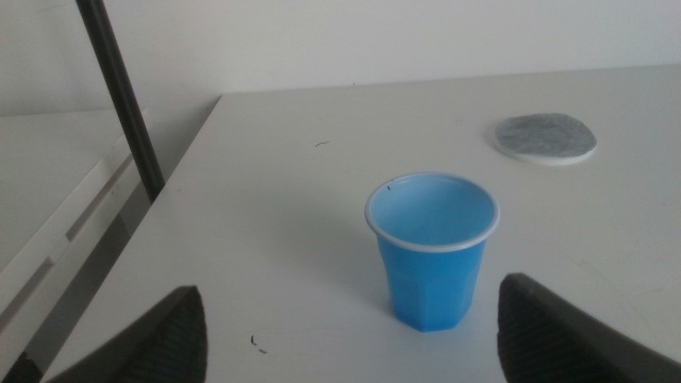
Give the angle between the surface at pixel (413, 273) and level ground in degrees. Roughly 79 degrees.
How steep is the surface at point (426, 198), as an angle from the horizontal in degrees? Roughly 87 degrees.
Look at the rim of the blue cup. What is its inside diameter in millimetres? Roughly 63 millimeters.
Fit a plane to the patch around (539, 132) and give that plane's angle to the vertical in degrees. Roughly 89 degrees.
